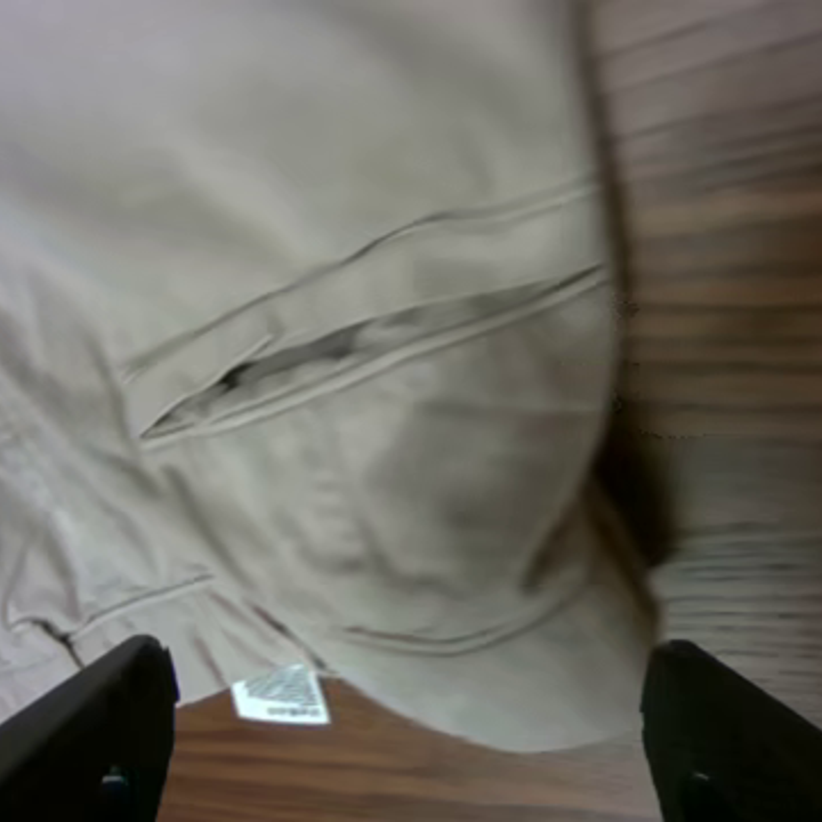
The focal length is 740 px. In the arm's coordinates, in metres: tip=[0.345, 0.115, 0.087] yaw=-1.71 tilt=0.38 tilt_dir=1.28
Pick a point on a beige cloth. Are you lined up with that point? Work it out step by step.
Beige cloth: at (147, 286)
Going straight down, the gripper lands at: (553, 424)
Offset right in the picture ≈ -0.115 m
Offset up in the picture ≈ 0.023 m
Picture right, in the arm's axes = (cos(yaw), sin(yaw)) = (cos(-1.71), sin(-1.71)) = (-0.139, -0.990)
Picture up, in the arm's axes = (-sin(yaw), cos(yaw)) = (0.990, -0.139)
Move = offset right × picture right + offset up × picture up = -0.115 × (-0.139, -0.990) + 0.023 × (0.990, -0.139) = (0.039, 0.111) m
Target = tip + move = (0.345, 0.115) + (0.039, 0.111) = (0.384, 0.226) m
Distance to move = √(0.039² + 0.111²) = 0.118 m
Lined up (within 0.02 m)? 0.118 ≥ 0.02, so no
